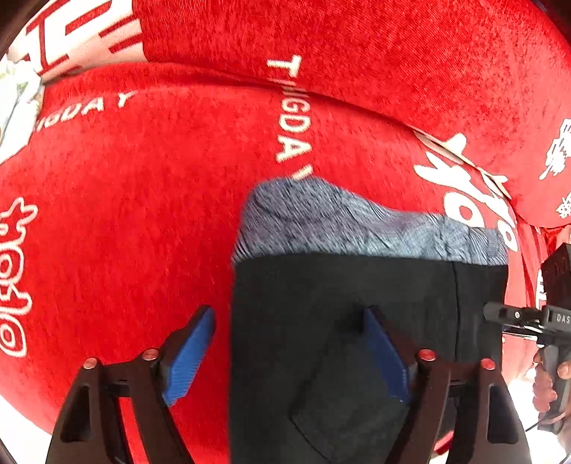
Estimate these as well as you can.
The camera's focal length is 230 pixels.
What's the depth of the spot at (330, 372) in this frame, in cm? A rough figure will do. 9 cm
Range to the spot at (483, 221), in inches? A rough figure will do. 11 in
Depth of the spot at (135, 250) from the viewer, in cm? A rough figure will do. 16 cm
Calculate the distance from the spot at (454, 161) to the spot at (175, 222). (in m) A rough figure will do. 0.42 m
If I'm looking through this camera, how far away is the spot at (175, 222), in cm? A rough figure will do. 17 cm
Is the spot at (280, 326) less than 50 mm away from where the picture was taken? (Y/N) N
